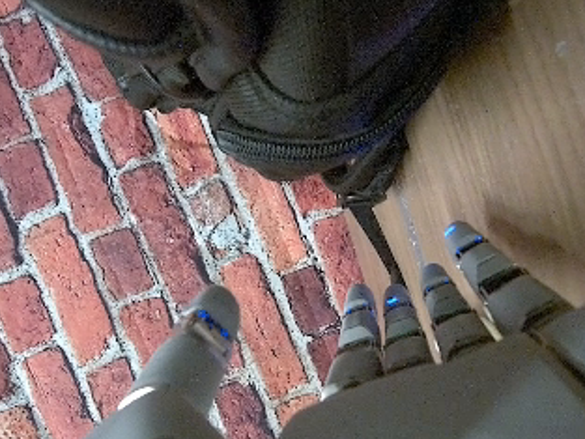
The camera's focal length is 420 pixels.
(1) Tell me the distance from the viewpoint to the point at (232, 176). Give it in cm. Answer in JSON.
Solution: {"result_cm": 60.3}
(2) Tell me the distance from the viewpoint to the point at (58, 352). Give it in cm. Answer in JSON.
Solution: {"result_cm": 57.6}
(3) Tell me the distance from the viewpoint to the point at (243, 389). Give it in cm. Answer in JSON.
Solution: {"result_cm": 56.8}
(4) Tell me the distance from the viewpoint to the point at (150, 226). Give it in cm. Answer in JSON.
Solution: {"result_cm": 59.4}
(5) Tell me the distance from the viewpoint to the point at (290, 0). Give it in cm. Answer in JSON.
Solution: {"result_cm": 8.2}
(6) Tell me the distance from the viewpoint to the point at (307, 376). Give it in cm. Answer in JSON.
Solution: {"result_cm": 57.3}
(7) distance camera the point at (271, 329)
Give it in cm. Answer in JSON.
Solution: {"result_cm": 58.1}
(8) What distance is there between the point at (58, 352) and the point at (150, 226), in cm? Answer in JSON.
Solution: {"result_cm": 19.0}
